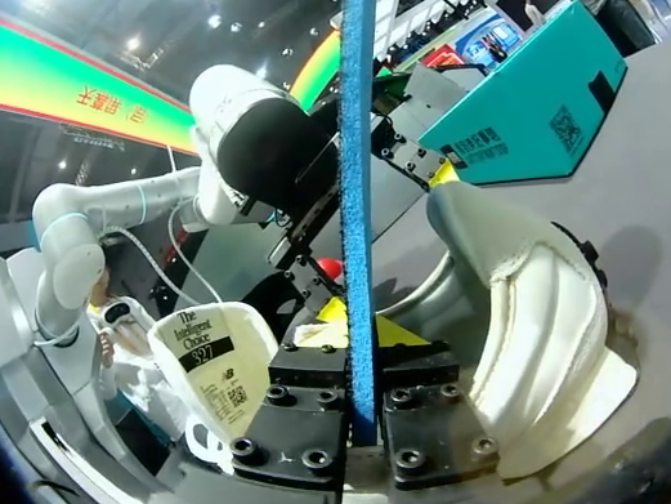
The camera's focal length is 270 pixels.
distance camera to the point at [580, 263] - 6.9 cm
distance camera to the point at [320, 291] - 18.1 cm
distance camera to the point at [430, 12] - 530.6 cm
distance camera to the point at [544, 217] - 21.6 cm
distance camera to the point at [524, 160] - 26.6 cm
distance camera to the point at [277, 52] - 521.8 cm
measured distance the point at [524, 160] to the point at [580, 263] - 27.1 cm
